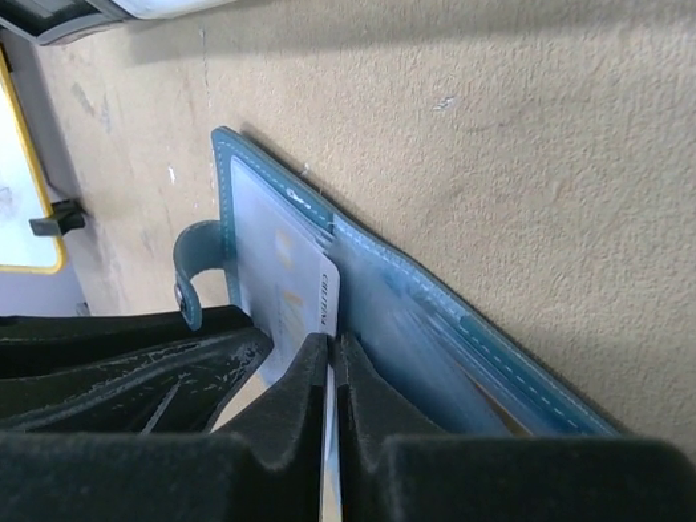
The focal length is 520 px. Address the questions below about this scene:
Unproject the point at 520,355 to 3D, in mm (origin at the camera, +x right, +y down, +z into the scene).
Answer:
(34, 19, 102)

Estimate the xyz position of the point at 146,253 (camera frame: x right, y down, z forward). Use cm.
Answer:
(-12.0, -0.5, 30.9)

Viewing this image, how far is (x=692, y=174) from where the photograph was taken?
0.07 m

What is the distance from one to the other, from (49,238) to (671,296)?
1.426 ft

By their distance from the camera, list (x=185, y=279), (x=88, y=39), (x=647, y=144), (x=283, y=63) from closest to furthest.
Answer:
(x=647, y=144) → (x=283, y=63) → (x=185, y=279) → (x=88, y=39)

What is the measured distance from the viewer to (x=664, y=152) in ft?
0.24

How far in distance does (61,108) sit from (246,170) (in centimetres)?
27.6

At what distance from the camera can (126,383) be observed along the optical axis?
0.15 m

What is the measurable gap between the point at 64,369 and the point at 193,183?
0.297 feet

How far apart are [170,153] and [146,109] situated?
25 mm

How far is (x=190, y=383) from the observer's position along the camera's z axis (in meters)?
0.17

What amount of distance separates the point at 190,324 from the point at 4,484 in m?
0.14

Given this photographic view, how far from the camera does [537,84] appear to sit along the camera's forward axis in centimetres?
8.4

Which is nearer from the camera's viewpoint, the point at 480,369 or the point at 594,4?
the point at 594,4

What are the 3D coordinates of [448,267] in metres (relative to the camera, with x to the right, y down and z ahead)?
(0.021, 0.002, 0.113)

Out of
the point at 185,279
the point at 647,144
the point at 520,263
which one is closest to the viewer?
the point at 647,144

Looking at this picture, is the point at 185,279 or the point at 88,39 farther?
the point at 88,39

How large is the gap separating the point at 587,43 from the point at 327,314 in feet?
0.31

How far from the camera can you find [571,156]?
8.3 centimetres

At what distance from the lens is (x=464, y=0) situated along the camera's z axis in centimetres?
9.0

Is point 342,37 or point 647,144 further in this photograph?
point 342,37

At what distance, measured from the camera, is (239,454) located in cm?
3.6

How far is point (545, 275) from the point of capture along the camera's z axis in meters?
0.09
